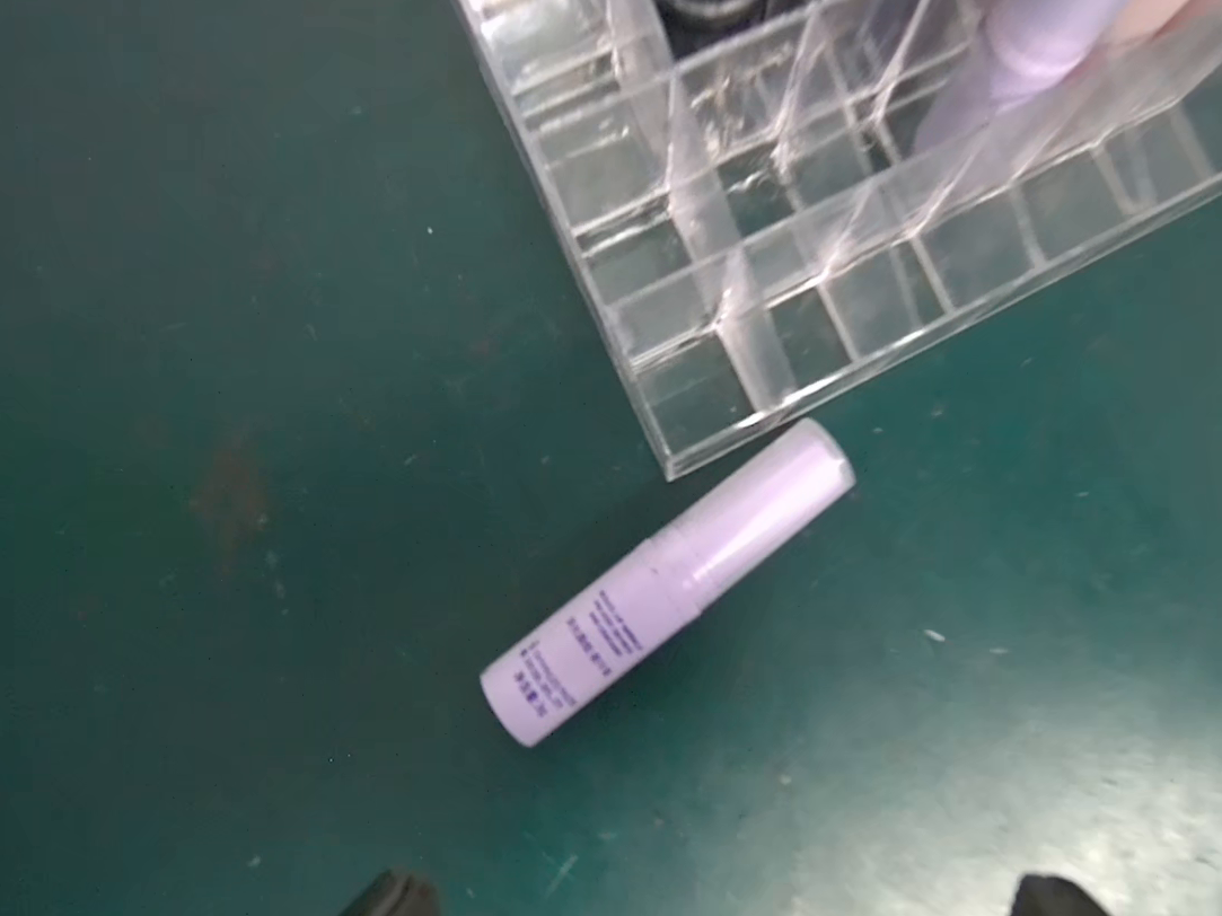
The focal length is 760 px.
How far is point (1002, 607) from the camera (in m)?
0.163
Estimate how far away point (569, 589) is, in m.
0.155
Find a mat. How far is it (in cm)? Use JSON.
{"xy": [5, 422], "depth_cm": 14.9}
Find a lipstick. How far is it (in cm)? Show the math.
Position in the image: (664, 601)
Opposite edges: (496, 716), (839, 447)
Apparent size = √((839 − 496)² + (716 − 447)²) = 436 px
True size ≈ 8.0 cm
Depth = focal length × true size / apparent size = 760 × 8.0 / 436 = 13.9 cm
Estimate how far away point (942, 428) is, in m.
0.165
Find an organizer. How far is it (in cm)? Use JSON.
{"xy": [824, 302], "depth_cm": 16.4}
